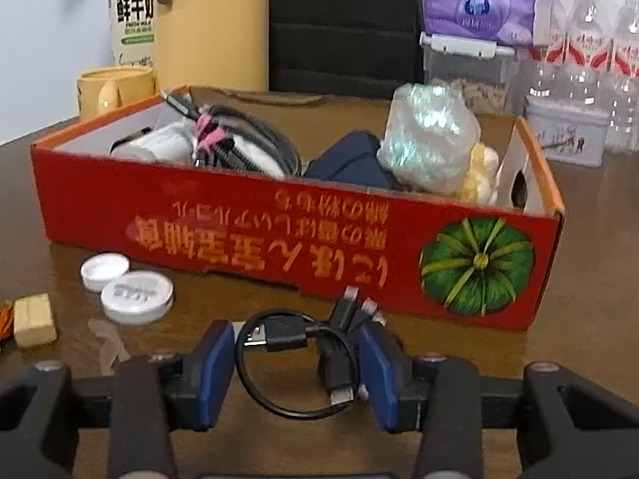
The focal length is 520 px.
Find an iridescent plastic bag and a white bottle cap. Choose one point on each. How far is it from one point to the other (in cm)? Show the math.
Iridescent plastic bag: at (433, 131), depth ~ 28.3 cm
White bottle cap: at (135, 297), depth ~ 26.6 cm
Difference in the image plane ~ 18.7 cm
Depth difference = 28.3 - 26.6 = 1.7 cm
Straight-line distance = sqrt(difference in the image plane**2 + depth difference**2) = sqrt(18.7**2 + 1.7**2) = 18.8 cm
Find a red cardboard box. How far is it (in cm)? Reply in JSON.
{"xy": [437, 256], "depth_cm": 25.3}
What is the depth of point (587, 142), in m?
0.54
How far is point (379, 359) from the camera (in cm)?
10.9
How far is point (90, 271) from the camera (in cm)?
29.1
